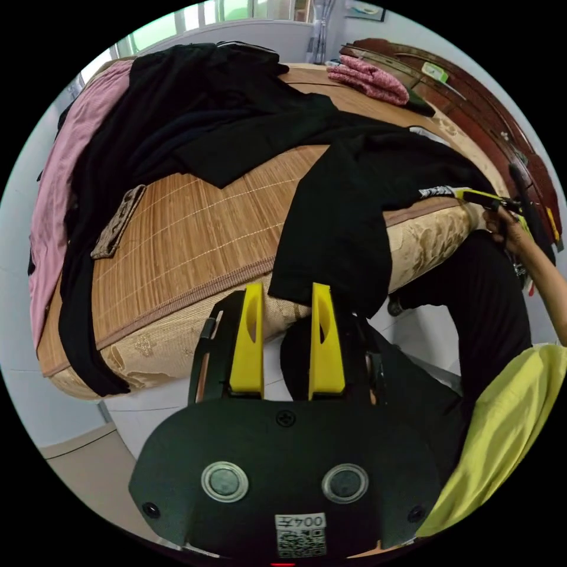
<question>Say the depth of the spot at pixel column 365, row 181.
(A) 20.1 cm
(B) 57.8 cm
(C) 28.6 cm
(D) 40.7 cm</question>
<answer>C</answer>
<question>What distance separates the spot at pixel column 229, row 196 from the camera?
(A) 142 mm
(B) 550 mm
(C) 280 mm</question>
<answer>C</answer>
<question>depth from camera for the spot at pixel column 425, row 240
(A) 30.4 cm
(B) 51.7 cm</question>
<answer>A</answer>
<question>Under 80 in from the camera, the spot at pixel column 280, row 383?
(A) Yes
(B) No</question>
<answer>A</answer>
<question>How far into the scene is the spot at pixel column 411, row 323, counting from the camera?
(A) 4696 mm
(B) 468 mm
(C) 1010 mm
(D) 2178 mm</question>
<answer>C</answer>
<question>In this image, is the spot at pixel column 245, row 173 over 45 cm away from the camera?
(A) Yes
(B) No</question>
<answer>B</answer>
